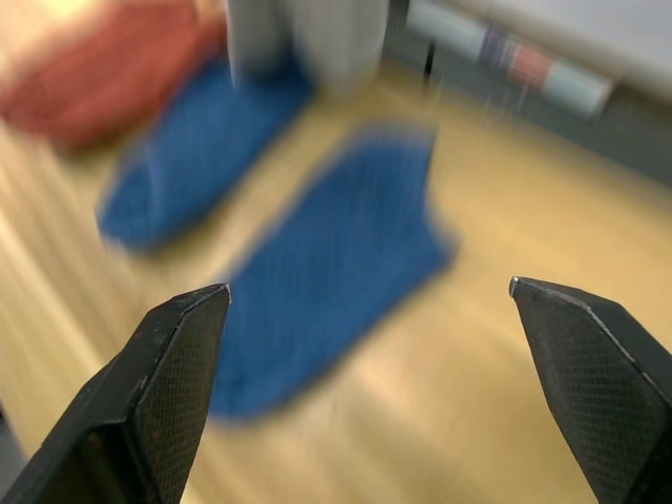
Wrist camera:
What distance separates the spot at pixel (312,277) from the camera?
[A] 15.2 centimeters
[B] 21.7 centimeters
B
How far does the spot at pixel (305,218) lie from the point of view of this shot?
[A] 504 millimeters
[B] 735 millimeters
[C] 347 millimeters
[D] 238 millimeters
D
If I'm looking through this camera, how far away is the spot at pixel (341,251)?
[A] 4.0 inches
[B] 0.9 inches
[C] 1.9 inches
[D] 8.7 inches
D
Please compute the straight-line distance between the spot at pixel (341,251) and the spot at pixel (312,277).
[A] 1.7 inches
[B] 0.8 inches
B
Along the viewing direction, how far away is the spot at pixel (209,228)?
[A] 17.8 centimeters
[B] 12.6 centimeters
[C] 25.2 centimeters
C
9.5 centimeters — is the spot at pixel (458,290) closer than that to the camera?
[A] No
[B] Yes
A
